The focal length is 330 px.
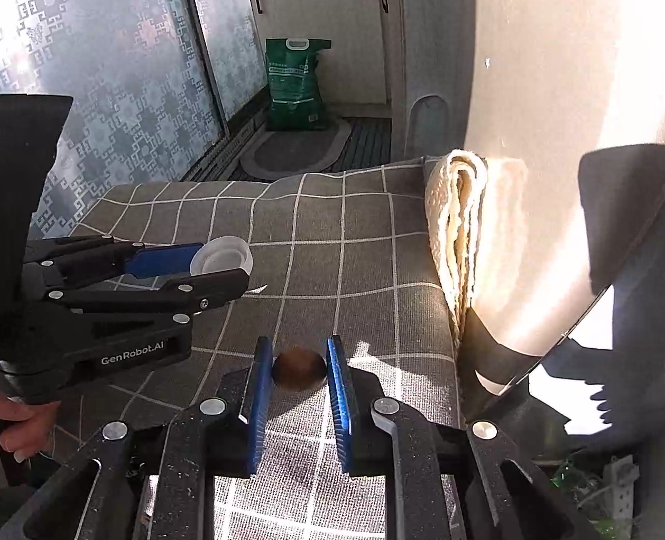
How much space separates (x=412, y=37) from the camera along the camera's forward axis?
0.370 m

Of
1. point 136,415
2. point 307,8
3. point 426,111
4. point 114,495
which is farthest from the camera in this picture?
point 307,8

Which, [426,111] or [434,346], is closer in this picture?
[434,346]

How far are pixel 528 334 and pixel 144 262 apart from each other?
204 millimetres

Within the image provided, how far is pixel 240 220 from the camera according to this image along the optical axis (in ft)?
0.736

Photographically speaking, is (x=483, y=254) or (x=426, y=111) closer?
(x=483, y=254)

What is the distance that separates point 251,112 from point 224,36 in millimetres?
363

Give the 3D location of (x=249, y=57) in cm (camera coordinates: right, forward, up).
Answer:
(-34.6, 117.7, 94.3)

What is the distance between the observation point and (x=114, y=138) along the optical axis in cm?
57.8

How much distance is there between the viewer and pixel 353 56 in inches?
44.51

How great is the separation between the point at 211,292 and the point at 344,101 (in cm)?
139.2

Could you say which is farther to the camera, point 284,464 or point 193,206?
point 193,206

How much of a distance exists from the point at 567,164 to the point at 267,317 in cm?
16.2

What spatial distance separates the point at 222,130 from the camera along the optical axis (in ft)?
3.420

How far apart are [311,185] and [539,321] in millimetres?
183

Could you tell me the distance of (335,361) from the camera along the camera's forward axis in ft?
0.345

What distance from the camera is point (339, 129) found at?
1280 mm

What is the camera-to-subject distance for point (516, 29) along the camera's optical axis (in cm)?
8.7

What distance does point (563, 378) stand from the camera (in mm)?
133

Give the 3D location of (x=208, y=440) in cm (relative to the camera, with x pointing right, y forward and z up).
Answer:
(-3.0, 6.8, -4.3)

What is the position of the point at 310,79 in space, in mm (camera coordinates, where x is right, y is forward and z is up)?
(-73, 1161, 777)

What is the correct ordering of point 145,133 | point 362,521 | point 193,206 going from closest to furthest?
point 362,521, point 193,206, point 145,133

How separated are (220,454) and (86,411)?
122 millimetres
